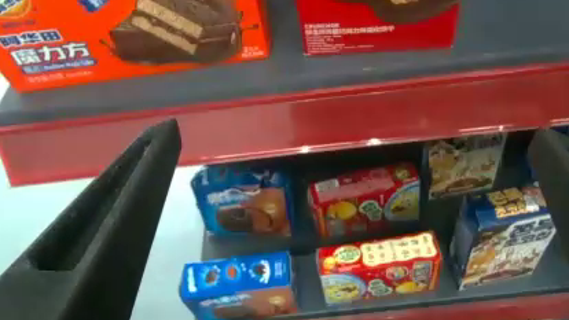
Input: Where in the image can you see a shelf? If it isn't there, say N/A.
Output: x=333, y=118
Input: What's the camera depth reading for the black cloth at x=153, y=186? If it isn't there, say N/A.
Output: N/A
